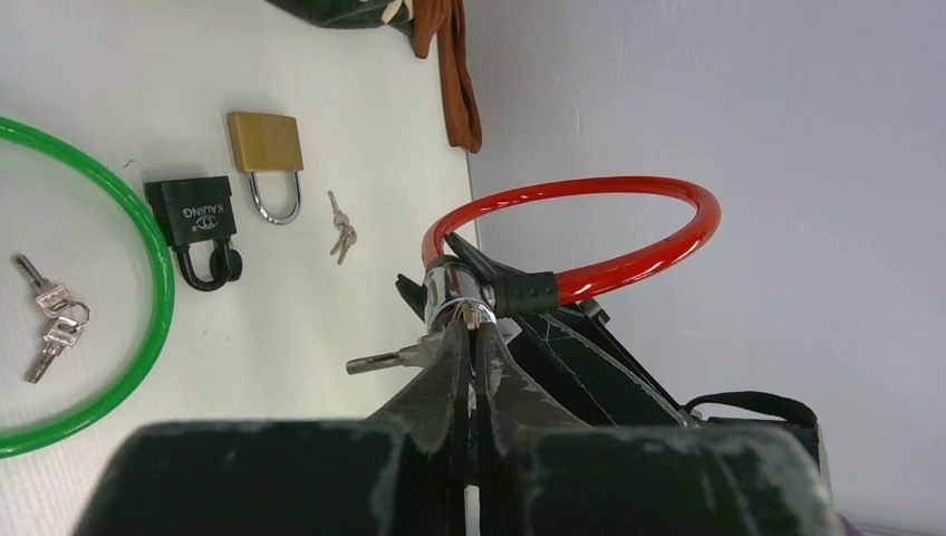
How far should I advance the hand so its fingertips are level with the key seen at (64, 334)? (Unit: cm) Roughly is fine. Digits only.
8
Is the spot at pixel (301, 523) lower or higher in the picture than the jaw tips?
lower
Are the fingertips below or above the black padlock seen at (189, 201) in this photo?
below
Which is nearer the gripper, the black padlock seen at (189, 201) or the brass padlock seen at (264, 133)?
black padlock
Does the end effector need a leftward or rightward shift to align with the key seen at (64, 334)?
left
